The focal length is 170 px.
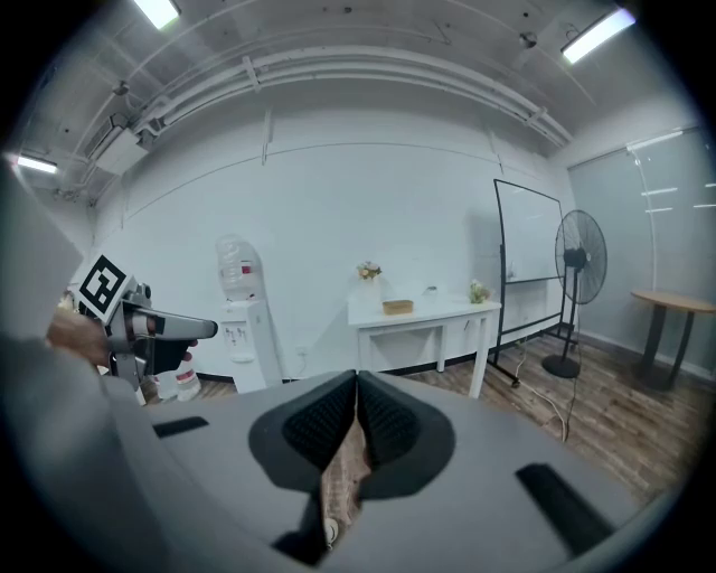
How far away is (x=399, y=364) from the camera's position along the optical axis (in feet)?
4.80

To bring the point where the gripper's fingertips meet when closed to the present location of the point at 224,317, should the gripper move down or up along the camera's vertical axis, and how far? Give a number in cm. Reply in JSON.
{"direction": "down", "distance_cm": 16.1}

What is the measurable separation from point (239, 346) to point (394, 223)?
5.088 feet

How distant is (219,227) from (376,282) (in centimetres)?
147.3

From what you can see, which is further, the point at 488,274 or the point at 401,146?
the point at 488,274

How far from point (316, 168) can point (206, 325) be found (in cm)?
151.1

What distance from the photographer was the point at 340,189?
4.156ft

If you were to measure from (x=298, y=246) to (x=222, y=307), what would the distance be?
0.74 metres

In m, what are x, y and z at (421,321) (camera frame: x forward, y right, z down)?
(0.807, 0.297, 0.169)

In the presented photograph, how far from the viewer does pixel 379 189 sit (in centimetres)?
129.2

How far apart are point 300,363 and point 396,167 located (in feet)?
6.35

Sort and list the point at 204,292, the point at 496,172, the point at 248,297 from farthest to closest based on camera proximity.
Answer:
the point at 496,172
the point at 204,292
the point at 248,297

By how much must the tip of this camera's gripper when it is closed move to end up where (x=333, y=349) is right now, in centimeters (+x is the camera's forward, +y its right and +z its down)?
(128.5, -23.3, 48.0)

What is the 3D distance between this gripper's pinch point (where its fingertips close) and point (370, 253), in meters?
1.28

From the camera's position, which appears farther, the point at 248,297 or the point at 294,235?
the point at 294,235

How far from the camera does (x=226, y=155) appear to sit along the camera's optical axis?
3.722 feet

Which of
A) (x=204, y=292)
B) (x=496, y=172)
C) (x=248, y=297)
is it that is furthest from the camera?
(x=496, y=172)

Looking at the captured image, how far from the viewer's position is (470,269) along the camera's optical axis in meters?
1.43

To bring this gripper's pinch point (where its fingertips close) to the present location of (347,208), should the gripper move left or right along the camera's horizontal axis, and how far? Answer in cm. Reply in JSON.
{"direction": "left", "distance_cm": 11.0}

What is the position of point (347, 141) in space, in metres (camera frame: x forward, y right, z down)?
(1.225, -0.129, -1.308)

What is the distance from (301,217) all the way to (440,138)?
5.241 ft

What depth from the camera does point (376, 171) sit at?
4.179 feet

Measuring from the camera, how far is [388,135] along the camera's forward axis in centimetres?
124.6

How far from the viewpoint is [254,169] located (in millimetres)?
1181

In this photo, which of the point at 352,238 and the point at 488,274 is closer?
the point at 352,238

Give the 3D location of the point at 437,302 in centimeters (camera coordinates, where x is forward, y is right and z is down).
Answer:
(106.5, 50.8, 9.9)

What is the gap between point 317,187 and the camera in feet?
4.10
